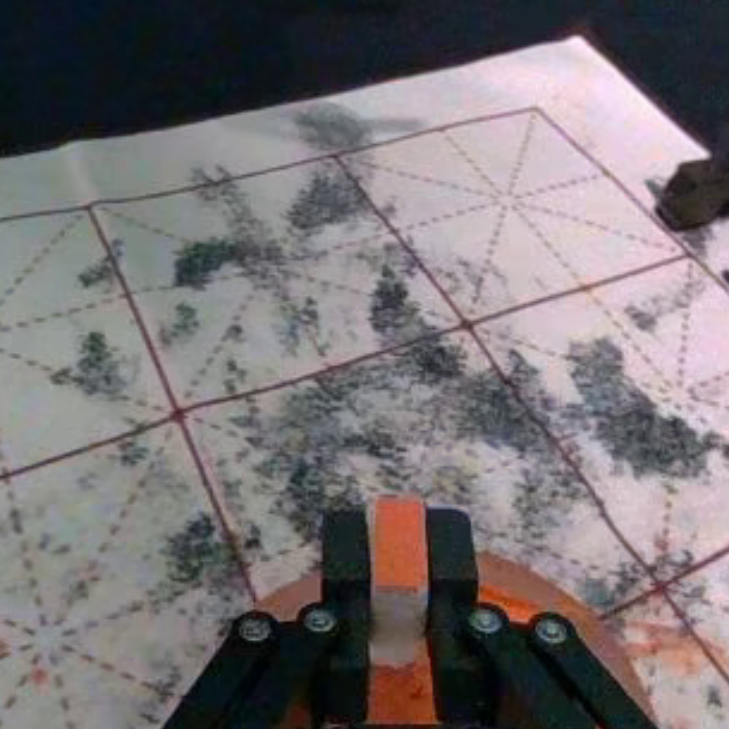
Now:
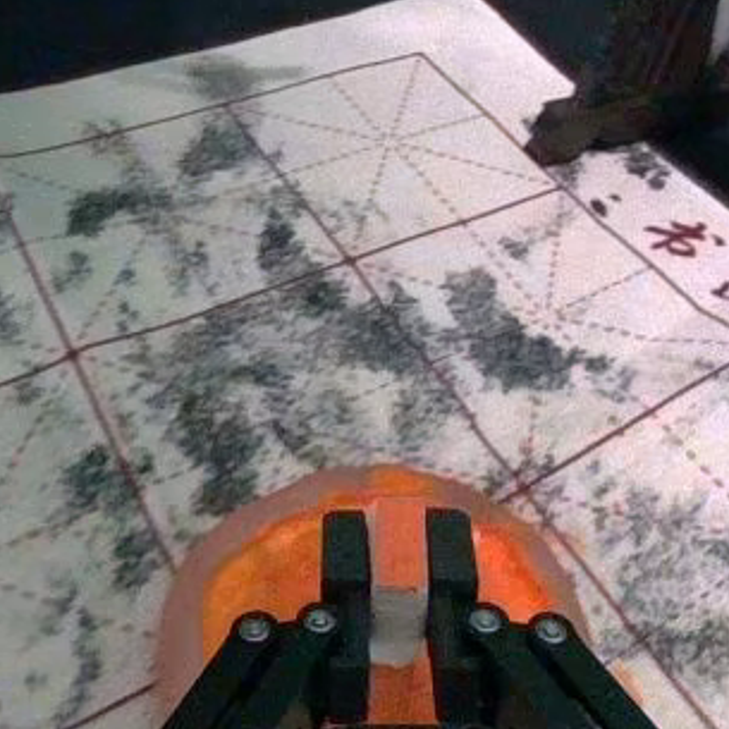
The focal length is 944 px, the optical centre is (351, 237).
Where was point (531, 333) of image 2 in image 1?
[662, 413]
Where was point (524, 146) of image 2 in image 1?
[652, 210]
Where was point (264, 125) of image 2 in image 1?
[375, 178]
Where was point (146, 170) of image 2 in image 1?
[255, 221]
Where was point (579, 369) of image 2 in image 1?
[716, 455]
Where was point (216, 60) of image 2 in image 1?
[326, 110]
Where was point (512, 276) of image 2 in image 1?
[640, 349]
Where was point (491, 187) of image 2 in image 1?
[615, 252]
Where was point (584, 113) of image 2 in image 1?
[720, 177]
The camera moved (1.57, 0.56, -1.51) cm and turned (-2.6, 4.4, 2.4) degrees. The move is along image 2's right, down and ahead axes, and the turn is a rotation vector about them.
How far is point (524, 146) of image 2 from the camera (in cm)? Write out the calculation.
In image 1: (652, 210)
Lens distortion: small
Corrected for the turn = (652, 210) rotated by (2.6, -4.4, -2.4) degrees = (572, 157)
Parallax in x = 572 - 524 = 48 px
Pixels from centre = 572 - 351 = 221 px
Depth = (focal length * move right - pixels from centre * move ahead) / parallax = (944 * 1.57 - 221 * (-1.51)) / 48 = (1482.08 - (-333.71)) / 48 = 1815.79 / 48 = 37.8 cm
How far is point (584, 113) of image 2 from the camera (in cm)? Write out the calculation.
In image 1: (720, 177)
Lens distortion: small
Corrected for the turn = (720, 177) rotated by (2.6, -4.4, -2.4) degrees = (636, 122)
Parallax in x = 636 - 584 = 52 px
Pixels from centre = 636 - 351 = 285 px
Depth = (focal length * move right - pixels from centre * move ahead) / parallax = (944 * 1.57 - 285 * (-1.51)) / 52 = (1482.08 - (-430.35)) / 52 = 1912.43 / 52 = 36.8 cm
